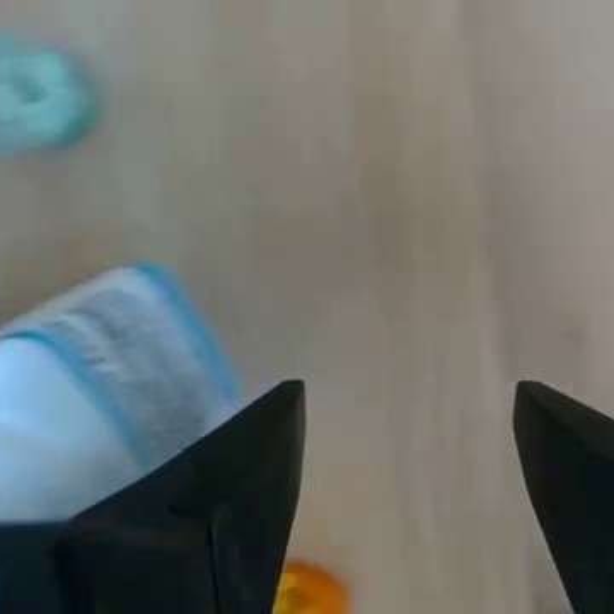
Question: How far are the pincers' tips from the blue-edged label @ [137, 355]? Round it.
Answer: 2 in.

